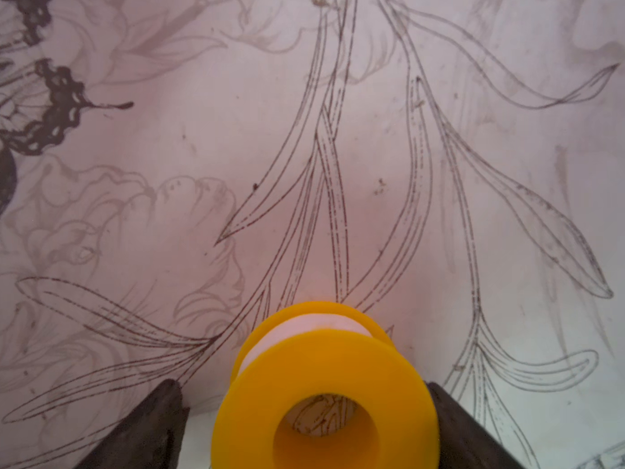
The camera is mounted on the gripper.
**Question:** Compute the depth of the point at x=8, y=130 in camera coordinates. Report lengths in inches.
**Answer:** Its depth is about 3.3 in.

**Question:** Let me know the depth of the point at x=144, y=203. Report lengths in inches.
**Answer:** That's 3.5 in.

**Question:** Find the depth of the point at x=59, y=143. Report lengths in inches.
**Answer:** Somewhere near 3.3 in.

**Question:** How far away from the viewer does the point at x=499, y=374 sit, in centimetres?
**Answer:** Somewhere near 10.4 cm.

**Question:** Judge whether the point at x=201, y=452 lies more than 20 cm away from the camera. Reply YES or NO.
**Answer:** NO

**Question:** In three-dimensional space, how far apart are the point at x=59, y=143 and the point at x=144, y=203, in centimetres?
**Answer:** It comes to 2.9 cm.

